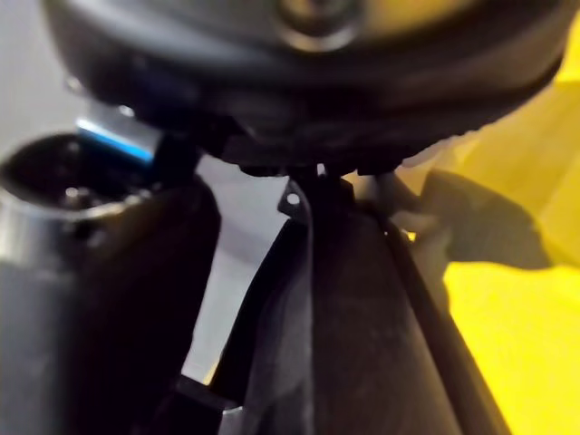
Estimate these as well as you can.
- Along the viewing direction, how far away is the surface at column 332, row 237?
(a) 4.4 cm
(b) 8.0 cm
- b
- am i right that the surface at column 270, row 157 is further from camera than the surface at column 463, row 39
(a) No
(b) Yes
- b
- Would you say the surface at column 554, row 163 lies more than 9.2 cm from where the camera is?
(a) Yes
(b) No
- b
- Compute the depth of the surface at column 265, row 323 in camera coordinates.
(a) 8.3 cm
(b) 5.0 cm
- a
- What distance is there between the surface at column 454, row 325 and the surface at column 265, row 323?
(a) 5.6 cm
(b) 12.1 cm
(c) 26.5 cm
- a
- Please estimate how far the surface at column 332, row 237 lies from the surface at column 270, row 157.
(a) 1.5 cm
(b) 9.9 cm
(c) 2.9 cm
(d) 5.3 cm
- c
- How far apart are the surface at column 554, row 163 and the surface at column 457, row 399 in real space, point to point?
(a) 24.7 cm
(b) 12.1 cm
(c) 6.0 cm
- c
